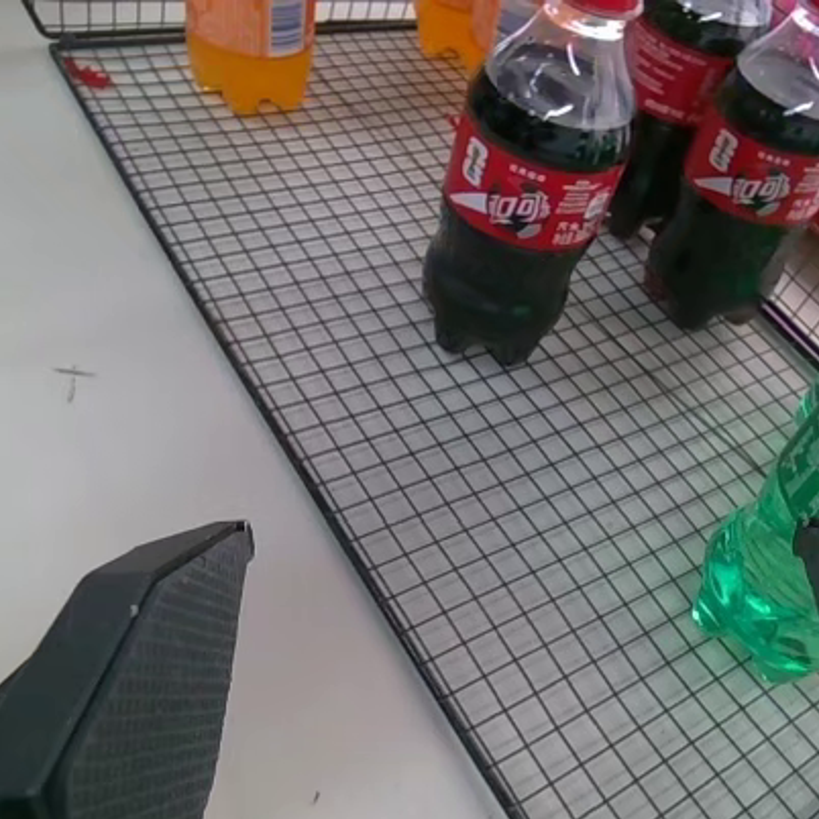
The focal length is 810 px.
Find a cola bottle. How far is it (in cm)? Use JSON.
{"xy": [538, 151], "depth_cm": 26.4}
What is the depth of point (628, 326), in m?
0.386
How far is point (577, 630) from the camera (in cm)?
28.1
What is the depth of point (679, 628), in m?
0.292
